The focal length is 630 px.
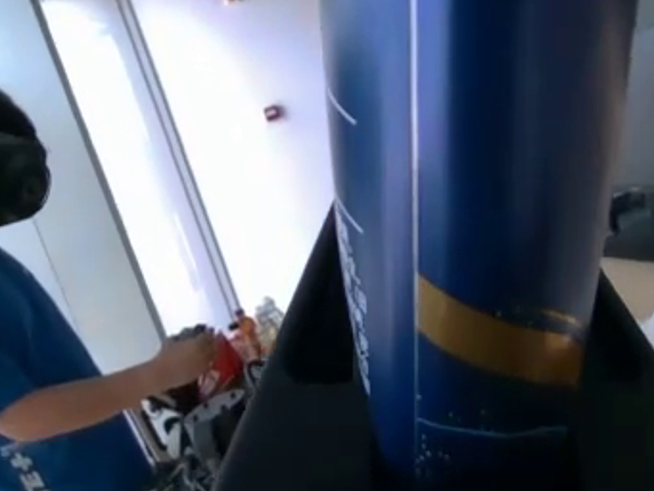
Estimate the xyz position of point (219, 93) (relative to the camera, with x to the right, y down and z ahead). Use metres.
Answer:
(-0.527, -0.765, 3.194)

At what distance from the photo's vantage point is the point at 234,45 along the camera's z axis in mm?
3139

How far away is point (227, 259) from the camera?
11.079ft

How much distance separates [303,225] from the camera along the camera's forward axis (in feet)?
10.877

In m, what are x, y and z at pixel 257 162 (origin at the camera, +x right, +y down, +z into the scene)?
(-0.341, -0.426, 3.258)

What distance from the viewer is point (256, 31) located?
3119 millimetres

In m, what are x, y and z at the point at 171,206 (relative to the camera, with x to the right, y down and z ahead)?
(-0.778, -0.201, 3.300)

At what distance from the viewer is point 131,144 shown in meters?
3.243

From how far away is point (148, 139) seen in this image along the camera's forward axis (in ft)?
10.635

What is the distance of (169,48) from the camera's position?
10.388ft

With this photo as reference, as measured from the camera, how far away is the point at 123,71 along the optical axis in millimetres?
3186

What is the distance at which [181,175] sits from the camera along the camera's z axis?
3283 millimetres
